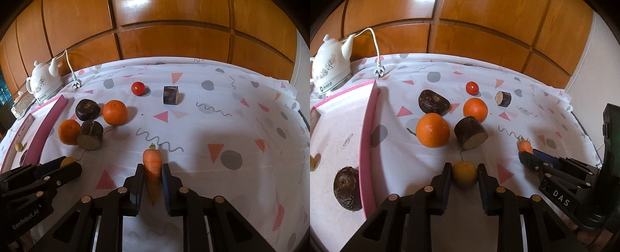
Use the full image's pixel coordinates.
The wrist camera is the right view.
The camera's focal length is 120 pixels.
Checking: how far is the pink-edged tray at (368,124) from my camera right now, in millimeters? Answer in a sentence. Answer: The pink-edged tray at (368,124) is at a depth of 109 millimeters.
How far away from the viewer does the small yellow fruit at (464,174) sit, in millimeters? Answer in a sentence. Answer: Looking through the camera, the small yellow fruit at (464,174) is about 107 millimeters away.
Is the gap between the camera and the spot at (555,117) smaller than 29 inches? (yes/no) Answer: yes
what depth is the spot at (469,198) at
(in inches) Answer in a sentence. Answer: The distance between the lens and the spot at (469,198) is 4.3 inches.
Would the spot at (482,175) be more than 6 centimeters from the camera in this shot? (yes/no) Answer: yes
